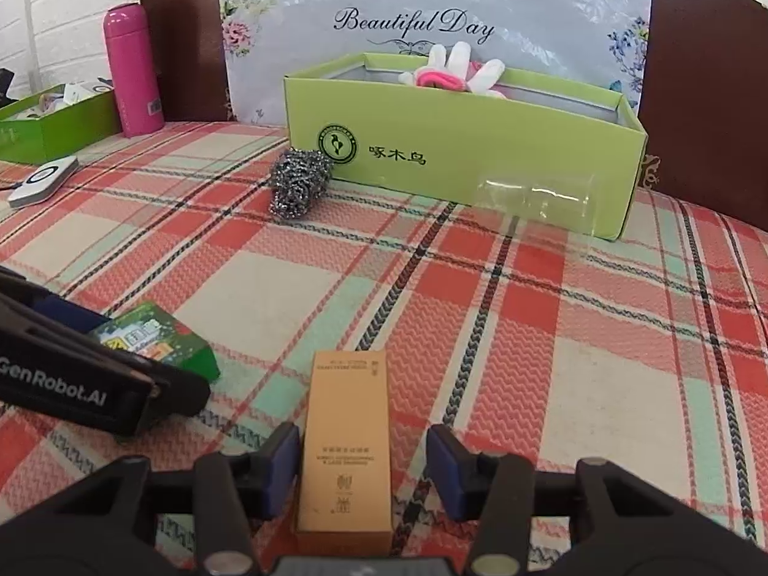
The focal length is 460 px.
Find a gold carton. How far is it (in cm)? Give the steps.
Location: (346, 446)
Edge pixels: (302, 453), (389, 453)
Apparent size = 389 - 302 = 87 px
Physical size: about 2.6 cm
Depth = focal length * physical size / apparent size = 460 * 2.6 / 87 = 13.7 cm
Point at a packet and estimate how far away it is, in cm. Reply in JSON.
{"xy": [157, 342], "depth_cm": 19.9}
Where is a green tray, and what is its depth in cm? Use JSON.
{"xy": [41, 124], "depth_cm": 44.2}
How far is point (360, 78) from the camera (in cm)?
43.8
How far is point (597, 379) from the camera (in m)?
0.206
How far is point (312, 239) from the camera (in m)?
0.302
